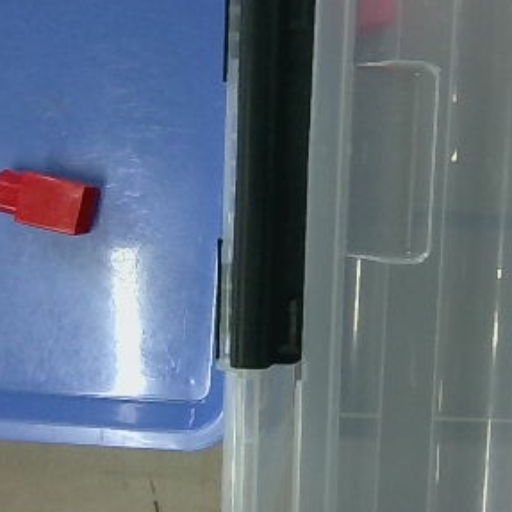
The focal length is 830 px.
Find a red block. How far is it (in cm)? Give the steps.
Pixel: (45, 198)
Edges: (36, 228), (48, 176)
Size in the image = √((48 - 36)² + (228 - 176)²) = 53 px
Real size ≈ 3.2 cm
Depth = focal length × real size / size in the image = 830 × 3.2 / 53 = 50.1 cm
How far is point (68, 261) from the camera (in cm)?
52.5
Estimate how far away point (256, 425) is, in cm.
35.9
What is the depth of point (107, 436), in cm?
51.5
